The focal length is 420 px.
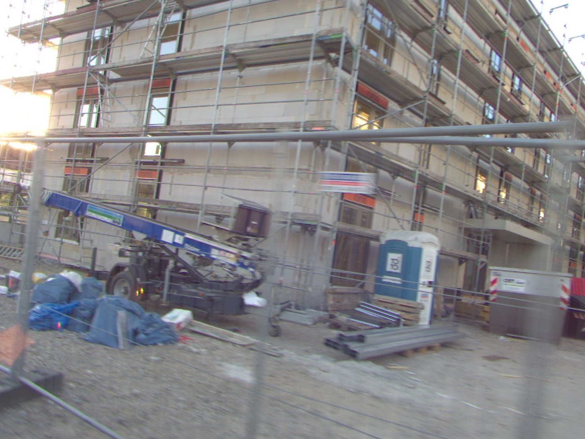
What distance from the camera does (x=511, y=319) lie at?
1085 cm

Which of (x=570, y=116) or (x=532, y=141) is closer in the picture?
(x=570, y=116)

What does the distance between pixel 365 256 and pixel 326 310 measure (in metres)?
3.31

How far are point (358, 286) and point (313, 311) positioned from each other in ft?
4.35

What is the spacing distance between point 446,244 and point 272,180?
7849mm

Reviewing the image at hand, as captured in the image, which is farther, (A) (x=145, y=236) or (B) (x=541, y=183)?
(B) (x=541, y=183)

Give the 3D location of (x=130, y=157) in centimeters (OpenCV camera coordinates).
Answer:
(-536, -196, 1392)

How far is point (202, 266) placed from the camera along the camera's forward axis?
7.87 meters

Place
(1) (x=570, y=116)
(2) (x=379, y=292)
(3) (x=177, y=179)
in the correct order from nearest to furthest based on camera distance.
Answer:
(1) (x=570, y=116)
(2) (x=379, y=292)
(3) (x=177, y=179)

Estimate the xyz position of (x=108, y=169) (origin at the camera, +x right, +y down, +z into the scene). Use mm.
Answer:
(-6337, -1661, 14432)

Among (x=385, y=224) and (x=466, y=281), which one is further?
(x=466, y=281)

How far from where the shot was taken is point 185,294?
24.5ft

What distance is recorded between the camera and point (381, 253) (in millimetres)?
10404

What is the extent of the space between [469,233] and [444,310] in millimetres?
3456

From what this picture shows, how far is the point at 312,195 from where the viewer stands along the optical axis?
34.9ft

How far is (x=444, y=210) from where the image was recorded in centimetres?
1524

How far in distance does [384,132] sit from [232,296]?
6.04 m

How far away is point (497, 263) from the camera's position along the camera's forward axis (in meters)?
18.6

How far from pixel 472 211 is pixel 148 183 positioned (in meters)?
12.1

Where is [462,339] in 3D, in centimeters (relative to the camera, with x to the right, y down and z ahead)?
(357, 242, 873)

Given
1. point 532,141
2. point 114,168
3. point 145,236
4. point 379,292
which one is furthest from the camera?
point 114,168

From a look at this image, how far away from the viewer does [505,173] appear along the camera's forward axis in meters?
17.6

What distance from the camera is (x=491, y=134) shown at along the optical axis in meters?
1.50
